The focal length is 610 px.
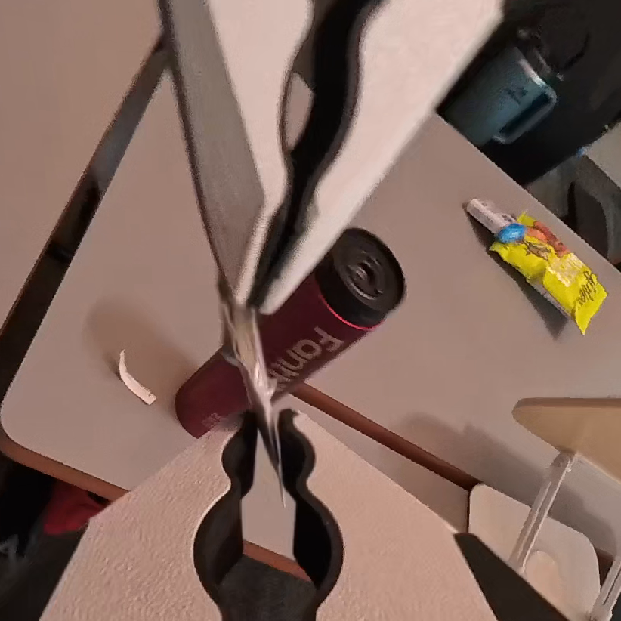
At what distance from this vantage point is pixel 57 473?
0.427m

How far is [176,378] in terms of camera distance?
20.30 inches

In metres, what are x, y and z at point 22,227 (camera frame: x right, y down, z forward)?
(-0.248, -0.061, 0.538)

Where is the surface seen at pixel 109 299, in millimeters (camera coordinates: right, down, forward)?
(-171, -2, 519)

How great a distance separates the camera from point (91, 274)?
0.522 m

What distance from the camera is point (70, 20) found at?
27.63 inches

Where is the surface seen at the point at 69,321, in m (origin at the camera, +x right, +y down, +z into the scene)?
(-0.194, 0.015, 0.486)

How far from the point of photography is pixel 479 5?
119mm

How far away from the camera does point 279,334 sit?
0.396 m

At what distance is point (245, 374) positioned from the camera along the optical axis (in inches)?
5.07

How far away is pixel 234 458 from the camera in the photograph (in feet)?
0.390

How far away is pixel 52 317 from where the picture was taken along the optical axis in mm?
479
